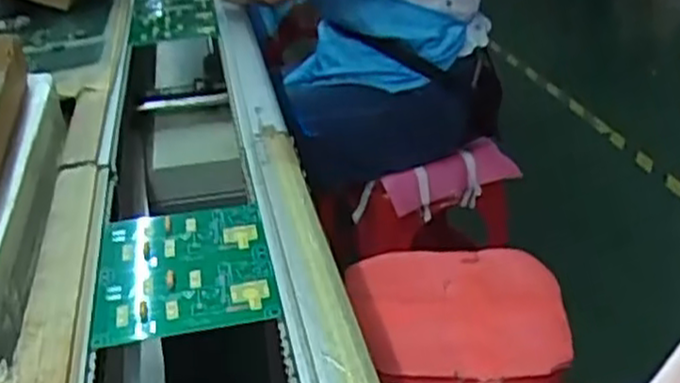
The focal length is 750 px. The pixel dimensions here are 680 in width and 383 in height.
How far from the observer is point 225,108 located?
1.044m

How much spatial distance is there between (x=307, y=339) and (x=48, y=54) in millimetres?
767

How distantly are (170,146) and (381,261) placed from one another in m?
0.322

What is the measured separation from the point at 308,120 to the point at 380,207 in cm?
19.4

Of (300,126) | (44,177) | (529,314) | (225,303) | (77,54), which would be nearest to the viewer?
(225,303)

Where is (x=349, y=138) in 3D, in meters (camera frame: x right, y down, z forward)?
(0.017, -0.089, 1.274)

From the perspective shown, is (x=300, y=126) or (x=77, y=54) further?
(x=300, y=126)

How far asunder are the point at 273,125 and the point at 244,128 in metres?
0.031

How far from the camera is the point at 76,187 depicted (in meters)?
0.711

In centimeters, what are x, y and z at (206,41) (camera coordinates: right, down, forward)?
(-19.4, -21.8, 109.7)

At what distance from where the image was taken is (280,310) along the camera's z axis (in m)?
0.544

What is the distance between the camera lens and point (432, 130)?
1.375 meters

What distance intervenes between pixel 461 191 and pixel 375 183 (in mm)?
152

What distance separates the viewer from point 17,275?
2.016ft

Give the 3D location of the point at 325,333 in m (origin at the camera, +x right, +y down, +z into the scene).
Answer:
(-0.010, 0.097, 0.513)

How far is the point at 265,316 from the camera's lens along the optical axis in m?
0.546

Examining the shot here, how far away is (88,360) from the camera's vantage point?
511 mm

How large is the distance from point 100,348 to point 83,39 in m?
0.656

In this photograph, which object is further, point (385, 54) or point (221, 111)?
point (385, 54)

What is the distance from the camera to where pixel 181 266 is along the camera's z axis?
600 millimetres

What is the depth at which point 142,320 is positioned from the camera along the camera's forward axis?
1.789 ft

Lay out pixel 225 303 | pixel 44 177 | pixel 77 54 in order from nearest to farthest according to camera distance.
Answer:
1. pixel 225 303
2. pixel 44 177
3. pixel 77 54

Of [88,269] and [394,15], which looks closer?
[88,269]
